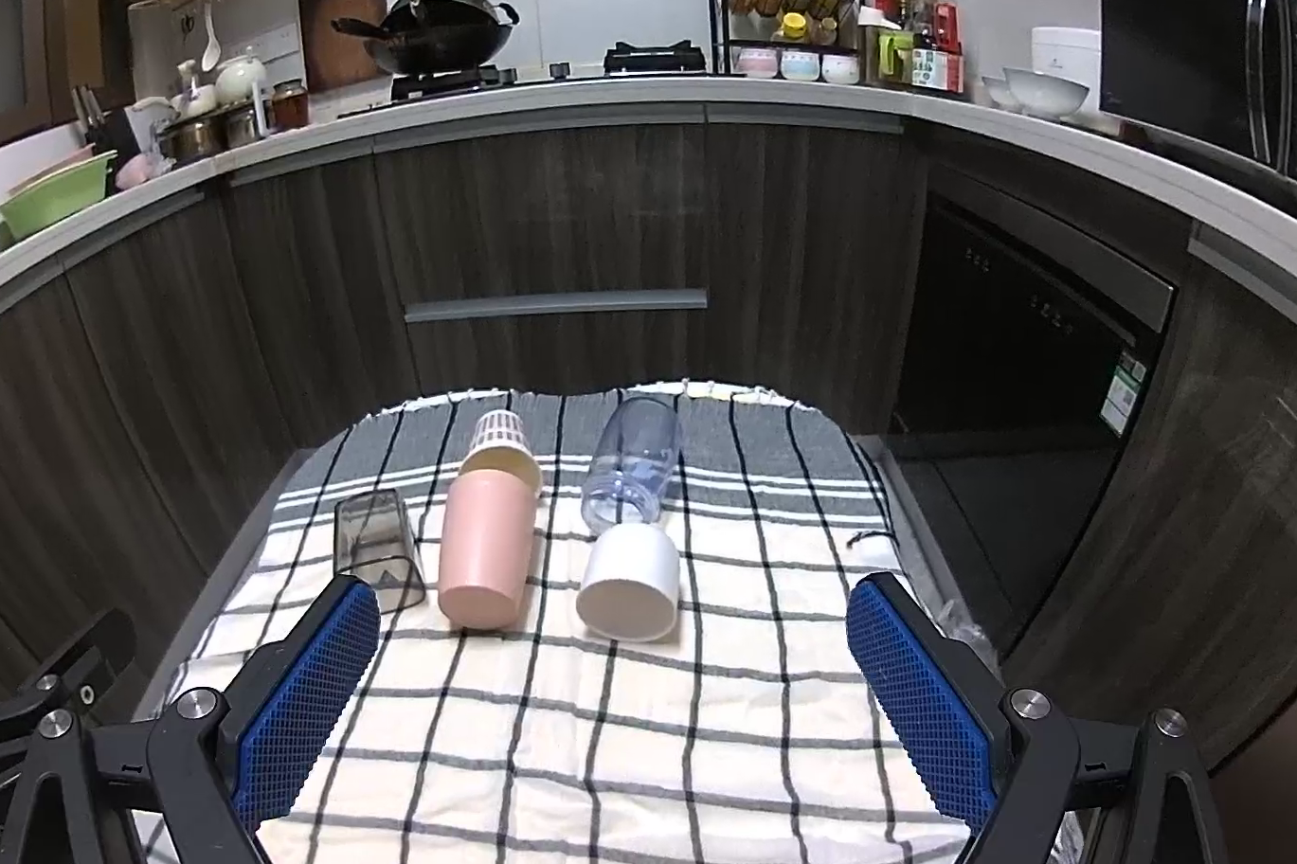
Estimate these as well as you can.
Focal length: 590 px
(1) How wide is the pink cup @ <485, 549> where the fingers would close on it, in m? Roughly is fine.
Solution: Around 0.07 m, I'd say.
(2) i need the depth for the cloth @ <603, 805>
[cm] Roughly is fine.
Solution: Roughly 28 cm from the viewpoint.
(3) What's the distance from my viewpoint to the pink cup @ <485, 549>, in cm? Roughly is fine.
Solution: Approximately 40 cm.
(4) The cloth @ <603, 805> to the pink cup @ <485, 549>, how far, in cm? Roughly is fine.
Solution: Estimated: 19 cm.
